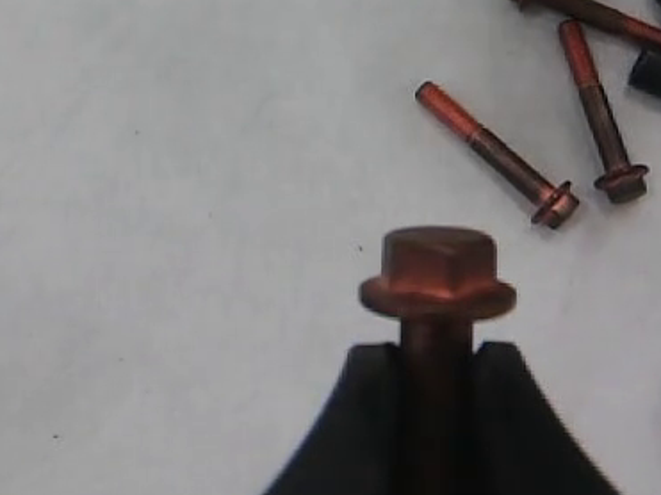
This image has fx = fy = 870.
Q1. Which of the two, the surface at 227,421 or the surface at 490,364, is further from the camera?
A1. surface at 227,421

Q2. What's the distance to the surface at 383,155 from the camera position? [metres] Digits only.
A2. 0.335

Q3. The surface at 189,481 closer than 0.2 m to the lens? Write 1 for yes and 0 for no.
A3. 0

